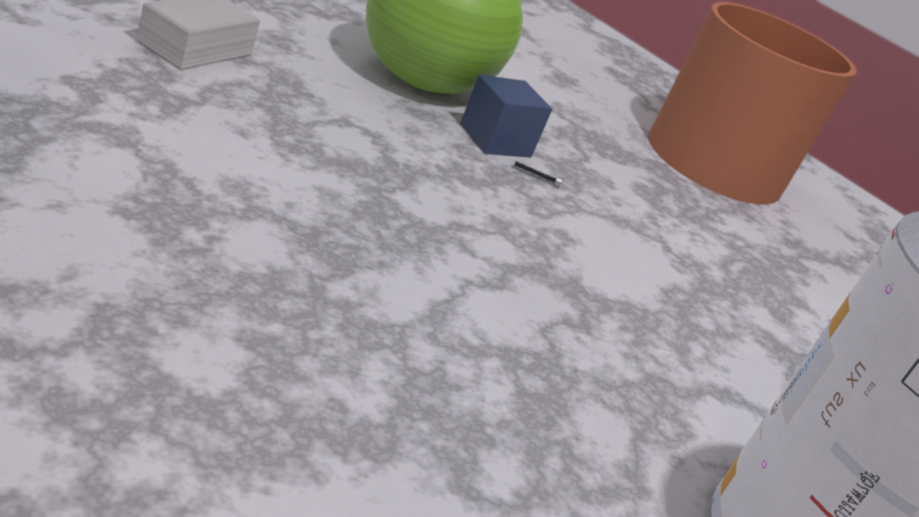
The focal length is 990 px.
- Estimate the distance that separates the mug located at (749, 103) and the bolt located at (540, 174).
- 11.8 cm
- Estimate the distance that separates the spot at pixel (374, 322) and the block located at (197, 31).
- 17.0 cm
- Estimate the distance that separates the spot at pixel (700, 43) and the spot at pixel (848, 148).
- 270.8 cm
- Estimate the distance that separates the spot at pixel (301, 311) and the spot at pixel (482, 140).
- 17.0 cm
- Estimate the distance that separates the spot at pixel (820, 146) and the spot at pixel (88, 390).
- 292.7 cm
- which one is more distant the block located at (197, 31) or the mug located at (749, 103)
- the mug
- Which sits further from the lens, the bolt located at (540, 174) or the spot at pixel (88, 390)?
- the bolt located at (540, 174)
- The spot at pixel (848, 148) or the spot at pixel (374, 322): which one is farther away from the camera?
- the spot at pixel (848, 148)
